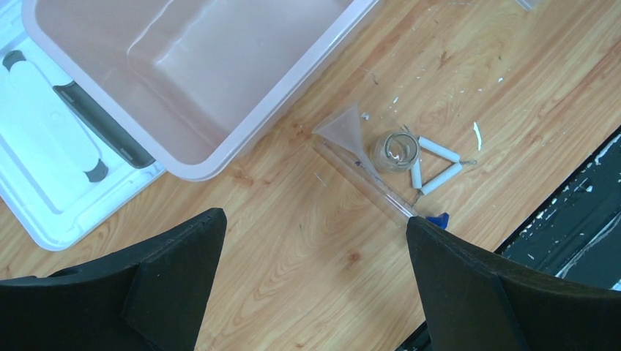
how far do I still have to push forward to be even with the funnel
About 8.1 inches
How big is the sideways gap from the hand to the funnel, and which way?
Right: 1.0 inches
